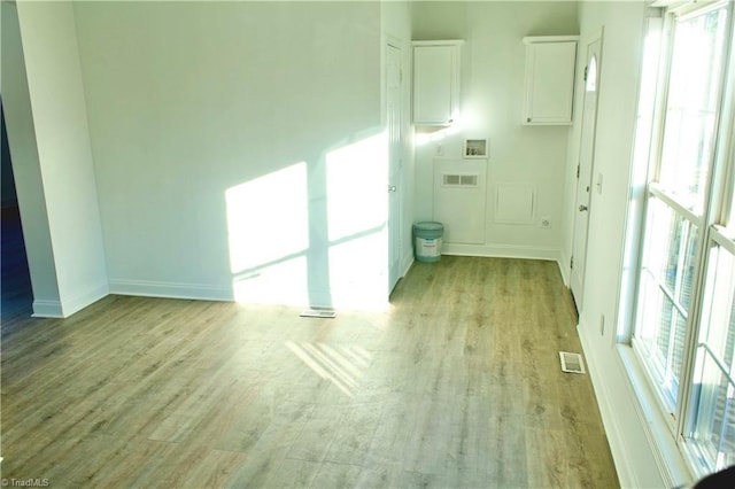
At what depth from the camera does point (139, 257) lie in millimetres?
5090

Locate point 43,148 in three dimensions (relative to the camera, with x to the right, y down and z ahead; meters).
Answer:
(-2.48, -0.73, 4.38)

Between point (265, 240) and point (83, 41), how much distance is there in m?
2.19

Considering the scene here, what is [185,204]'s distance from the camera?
193 inches

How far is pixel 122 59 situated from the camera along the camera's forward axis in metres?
4.68

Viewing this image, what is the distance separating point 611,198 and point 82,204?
13.5 ft

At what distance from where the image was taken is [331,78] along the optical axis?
4.45m

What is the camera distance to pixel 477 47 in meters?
5.82

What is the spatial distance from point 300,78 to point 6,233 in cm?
518

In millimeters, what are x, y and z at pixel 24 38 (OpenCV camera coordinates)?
(-2479, -1491, 4145)

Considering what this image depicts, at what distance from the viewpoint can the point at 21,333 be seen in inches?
171

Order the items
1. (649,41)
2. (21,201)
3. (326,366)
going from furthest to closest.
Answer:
(21,201) > (326,366) > (649,41)

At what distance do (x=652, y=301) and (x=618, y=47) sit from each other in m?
1.53

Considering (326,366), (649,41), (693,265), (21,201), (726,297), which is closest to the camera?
(726,297)

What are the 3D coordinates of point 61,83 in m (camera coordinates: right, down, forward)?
(-2.43, -1.28, 4.55)

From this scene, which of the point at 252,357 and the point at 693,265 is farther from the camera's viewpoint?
the point at 252,357

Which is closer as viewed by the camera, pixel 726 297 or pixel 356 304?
pixel 726 297

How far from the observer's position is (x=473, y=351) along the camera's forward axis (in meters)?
3.92

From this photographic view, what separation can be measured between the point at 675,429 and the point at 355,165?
3.10 metres

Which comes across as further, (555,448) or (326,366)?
(326,366)

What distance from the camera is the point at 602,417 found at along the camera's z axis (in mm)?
3072

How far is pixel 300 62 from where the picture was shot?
4.46 m

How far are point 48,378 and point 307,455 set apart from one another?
1.93 m
